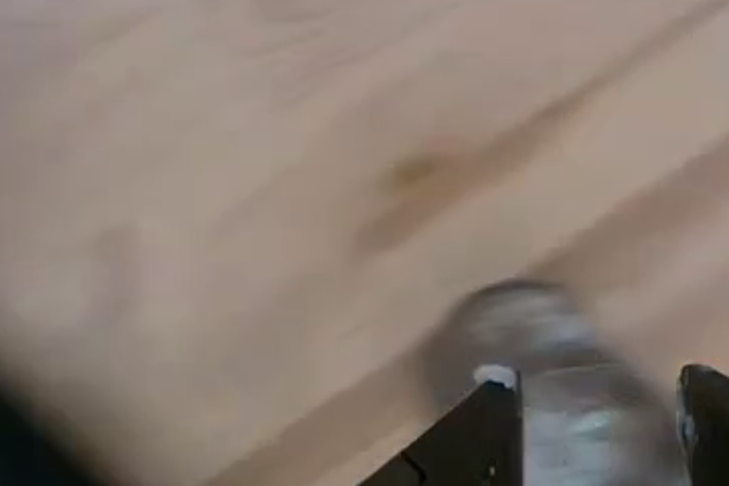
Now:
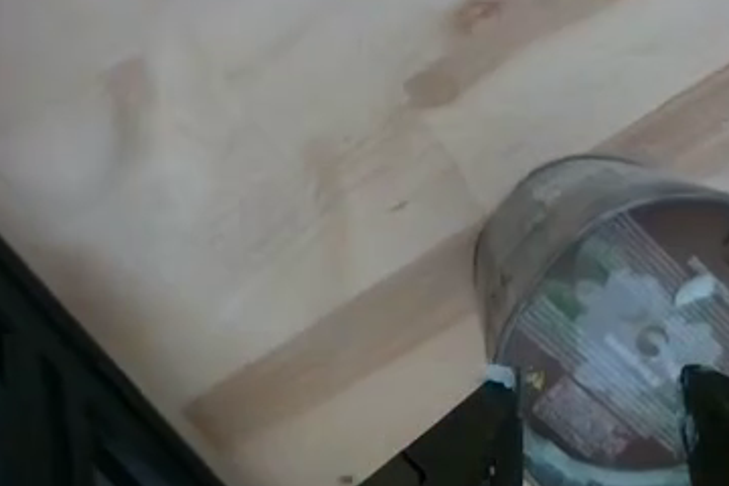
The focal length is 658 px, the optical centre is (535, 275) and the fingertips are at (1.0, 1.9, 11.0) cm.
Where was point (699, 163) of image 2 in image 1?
[605, 279]
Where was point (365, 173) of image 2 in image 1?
[324, 304]
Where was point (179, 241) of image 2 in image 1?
[164, 365]
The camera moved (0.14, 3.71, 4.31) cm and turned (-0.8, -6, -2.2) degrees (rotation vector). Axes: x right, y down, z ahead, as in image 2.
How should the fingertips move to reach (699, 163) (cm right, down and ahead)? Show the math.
In image 1: (605, 279)
Lens distortion: small
Corrected for the turn = (605, 279) rotated by (0.8, 6, 2.2) degrees = (676, 274)
Disparity in y = 274 − 163 = 111 px
Pixels from centre = 274 − 275 = -1 px
Depth = (focal length × move down − pixels from centre × move ahead) / disparity = (658 × 3.71 − (-1) × 4.31) / 111 = (2441.18 − (-4.31)) / 111 = 2445.49 / 111 = 22.0 cm
Right of the camera = (x − centre x) × depth / focal length = (699 − 535) × 22.0 / 658 = 5.5 cm
Down from the camera = (y − centre y) × depth / focal length = (163 − 275) × 22.0 / 658 = -3.7 cm
Offset = (right, down, depth) − fingertips = (5.5, -3.7, 22.0) − (1.0, 1.9, 11.0) = (4.5, -5.6, 11.0) cm
Between the fingers? no
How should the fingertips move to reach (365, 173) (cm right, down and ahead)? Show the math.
In image 1: (324, 304)
Lens distortion: small
Corrected for the turn = (324, 304) rotated by (0.8, 6, 2.2) degrees = (397, 288)
Disparity in y = 288 − 173 = 115 px
Pixels from centre = 288 − 275 = 13 px
Depth = (focal length × move down − pixels from centre × move ahead) / disparity = (658 × 3.71 − 13 × 4.31) / 115 = (2441.18 − 56.03) / 115 = 2385.15 / 115 = 20.7 cm
Right of the camera = (x − centre x) × depth / focal length = (365 − 535) × 20.7 / 658 = -5.3 cm
Down from the camera = (y − centre y) × depth / focal length = (173 − 275) × 20.7 / 658 = -3.2 cm
Offset = (right, down, depth) − fingertips = (-5.3, -3.2, 20.7) − (1.0, 1.9, 11.0) = (-6.3, -5.1, 9.7) cm
Between the fingers? no
